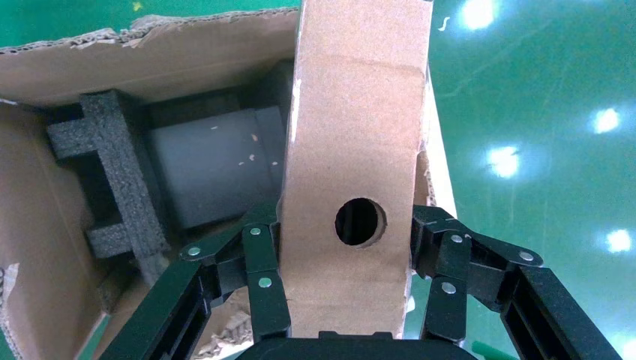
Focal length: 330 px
Between the spot at pixel (142,127) and the spot at pixel (302,193), which is further from where the shot was taken? -> spot at pixel (142,127)
Find the real distance, not the image one, between the spot at pixel (142,127) and the spot at pixel (328,126). [cm] Number only. -> 45
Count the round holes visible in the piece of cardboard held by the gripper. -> There is one round hole.
How far away from the viewer does the spot at pixel (58,156) sit? [cm] Number only. -> 38
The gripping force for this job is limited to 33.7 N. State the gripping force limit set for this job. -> The gripping force limit is 33.7 N.
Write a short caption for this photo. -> Gripper holding cardboard above an open carton
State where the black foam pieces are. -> The black foam pieces are inside the open carton on the left.
Please report the distance between the lens and the box at (355,150). [cm] Number only. -> 12
